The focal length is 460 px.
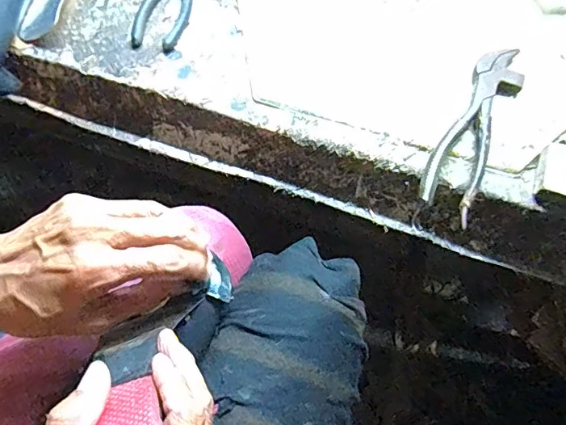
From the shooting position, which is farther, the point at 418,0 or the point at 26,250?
the point at 418,0

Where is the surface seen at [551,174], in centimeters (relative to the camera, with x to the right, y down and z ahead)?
(22.3, -3.2, 38.6)

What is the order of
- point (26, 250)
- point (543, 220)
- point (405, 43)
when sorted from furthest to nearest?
point (405, 43), point (543, 220), point (26, 250)

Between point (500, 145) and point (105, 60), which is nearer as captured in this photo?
point (500, 145)

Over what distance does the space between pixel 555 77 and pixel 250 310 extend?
358mm

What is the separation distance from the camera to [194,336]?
36.2cm

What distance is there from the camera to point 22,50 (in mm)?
458

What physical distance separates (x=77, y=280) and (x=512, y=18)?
1.510ft

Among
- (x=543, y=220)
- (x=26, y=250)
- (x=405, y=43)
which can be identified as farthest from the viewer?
(x=405, y=43)

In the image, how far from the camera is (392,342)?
896 mm

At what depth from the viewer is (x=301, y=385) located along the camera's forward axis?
34.5cm

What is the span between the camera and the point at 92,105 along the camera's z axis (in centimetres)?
49.0

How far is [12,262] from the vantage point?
29.6 centimetres

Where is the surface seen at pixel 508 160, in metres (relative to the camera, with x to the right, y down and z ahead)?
(0.195, -0.045, 0.403)

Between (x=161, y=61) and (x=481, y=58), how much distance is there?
1.001 ft

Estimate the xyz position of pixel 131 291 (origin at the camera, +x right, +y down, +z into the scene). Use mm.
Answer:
(-108, 56, 330)

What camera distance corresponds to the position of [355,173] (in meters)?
0.434

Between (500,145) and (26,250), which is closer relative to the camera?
(26,250)

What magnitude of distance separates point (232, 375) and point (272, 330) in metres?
0.044

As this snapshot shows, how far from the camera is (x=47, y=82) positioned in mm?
489

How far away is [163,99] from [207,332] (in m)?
0.223

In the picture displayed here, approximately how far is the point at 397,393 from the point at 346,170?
57.0 centimetres

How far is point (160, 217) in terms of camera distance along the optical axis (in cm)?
32.6
